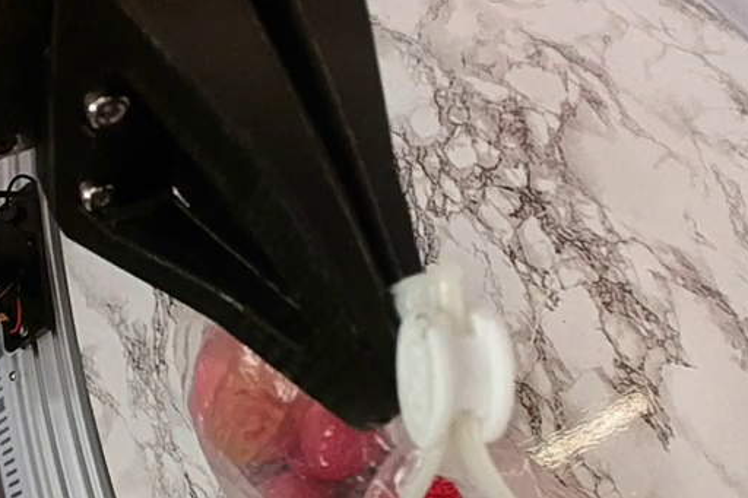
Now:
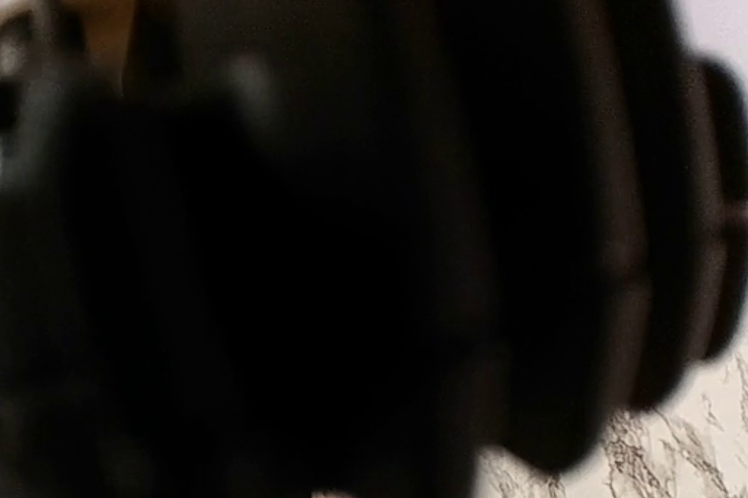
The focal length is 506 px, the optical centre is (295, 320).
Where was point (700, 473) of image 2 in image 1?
[701, 299]
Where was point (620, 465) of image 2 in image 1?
[608, 305]
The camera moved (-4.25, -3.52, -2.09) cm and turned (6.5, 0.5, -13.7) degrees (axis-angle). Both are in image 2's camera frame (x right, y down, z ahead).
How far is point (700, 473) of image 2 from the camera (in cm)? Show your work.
In image 1: (701, 299)
Lens distortion: too large to triangulate
Estimated depth ≈ 28.6 cm
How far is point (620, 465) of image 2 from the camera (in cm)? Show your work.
In image 1: (608, 305)
Lens distortion: too large to triangulate
Estimated depth ≈ 31.0 cm
